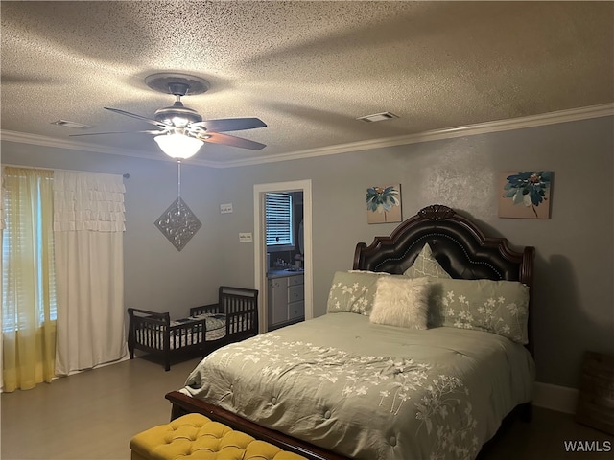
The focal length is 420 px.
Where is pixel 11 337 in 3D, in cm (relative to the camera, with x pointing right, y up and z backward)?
(-269, -98, -381)

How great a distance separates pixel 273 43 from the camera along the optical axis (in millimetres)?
2018

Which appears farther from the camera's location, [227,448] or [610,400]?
[610,400]

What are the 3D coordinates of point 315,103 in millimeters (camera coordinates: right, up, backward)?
(58, 911, -3006)

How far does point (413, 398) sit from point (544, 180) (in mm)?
2333

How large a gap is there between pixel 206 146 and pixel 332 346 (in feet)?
9.02

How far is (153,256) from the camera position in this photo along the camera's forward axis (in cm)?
503

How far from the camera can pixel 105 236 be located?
14.9ft

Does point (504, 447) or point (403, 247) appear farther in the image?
point (403, 247)

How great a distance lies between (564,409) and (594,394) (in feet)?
1.20

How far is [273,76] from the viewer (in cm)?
245

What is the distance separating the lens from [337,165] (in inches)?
184

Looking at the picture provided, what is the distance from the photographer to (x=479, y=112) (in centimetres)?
331

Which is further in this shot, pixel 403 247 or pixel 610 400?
pixel 403 247

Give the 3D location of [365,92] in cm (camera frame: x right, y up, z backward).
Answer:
(38, 91, -278)

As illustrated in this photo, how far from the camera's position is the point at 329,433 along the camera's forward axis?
6.71 ft

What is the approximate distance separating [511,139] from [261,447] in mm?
3105

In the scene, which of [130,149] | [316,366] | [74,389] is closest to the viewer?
[316,366]

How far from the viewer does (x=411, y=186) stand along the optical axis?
4.15m

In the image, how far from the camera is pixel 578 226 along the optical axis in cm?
330

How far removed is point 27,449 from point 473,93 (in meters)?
3.86

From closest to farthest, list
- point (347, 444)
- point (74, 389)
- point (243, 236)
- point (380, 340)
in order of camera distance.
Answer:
point (347, 444) → point (380, 340) → point (74, 389) → point (243, 236)

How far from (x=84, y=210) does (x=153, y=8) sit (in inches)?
127
